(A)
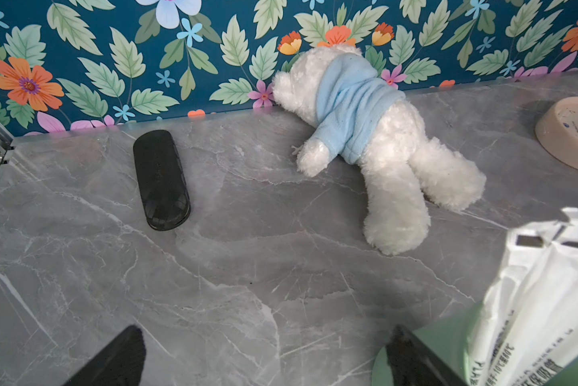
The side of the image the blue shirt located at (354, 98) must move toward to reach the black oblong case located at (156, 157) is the left.
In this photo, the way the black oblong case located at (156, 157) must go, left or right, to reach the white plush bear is right.
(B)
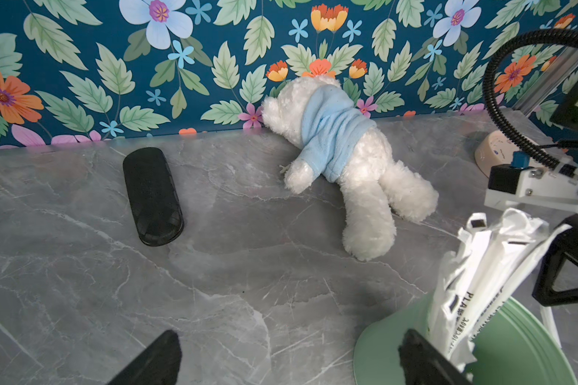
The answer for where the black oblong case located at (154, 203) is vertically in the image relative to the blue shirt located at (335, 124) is down.
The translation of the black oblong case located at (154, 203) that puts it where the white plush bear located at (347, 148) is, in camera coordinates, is 269 millimeters to the right, 74 millimeters up and 10 millimeters forward.
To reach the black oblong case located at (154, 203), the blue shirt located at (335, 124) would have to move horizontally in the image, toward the left.
